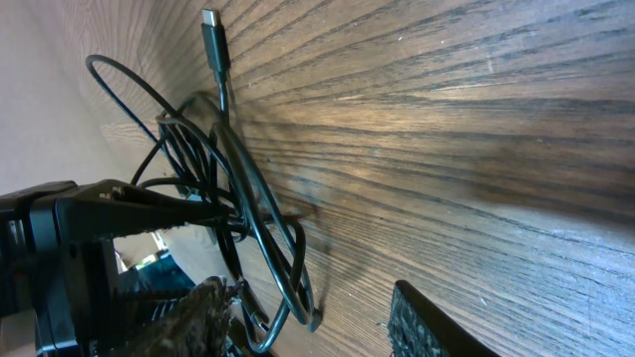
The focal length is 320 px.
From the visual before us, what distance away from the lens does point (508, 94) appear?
79 millimetres

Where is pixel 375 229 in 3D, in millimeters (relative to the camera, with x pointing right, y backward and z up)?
(26, -145, -23)

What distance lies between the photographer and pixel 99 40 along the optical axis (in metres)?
0.370

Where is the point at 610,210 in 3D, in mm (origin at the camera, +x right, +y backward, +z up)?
(68, -75, -7)

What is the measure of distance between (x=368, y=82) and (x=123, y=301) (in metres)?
0.195

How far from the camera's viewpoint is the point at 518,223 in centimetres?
9.3

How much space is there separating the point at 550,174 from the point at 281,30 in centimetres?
10.5

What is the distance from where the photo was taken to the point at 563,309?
95 millimetres

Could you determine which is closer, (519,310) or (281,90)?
(519,310)

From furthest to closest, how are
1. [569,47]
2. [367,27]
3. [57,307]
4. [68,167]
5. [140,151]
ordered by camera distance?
1. [68,167]
2. [140,151]
3. [57,307]
4. [367,27]
5. [569,47]

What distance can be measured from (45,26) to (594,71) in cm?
92.4

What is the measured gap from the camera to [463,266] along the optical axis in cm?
11.6

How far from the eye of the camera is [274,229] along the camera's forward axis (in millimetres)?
226

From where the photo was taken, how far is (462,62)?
0.274 feet

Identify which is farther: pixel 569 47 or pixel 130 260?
pixel 130 260

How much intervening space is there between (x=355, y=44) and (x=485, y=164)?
0.055 metres

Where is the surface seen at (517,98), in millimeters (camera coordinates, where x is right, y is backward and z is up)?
(48, -78, 19)

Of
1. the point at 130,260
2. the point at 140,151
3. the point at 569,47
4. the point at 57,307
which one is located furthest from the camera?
the point at 130,260

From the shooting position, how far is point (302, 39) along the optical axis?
123 mm

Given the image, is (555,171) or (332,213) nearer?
(555,171)

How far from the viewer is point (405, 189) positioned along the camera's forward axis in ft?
0.393

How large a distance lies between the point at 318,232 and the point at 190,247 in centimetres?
46.2
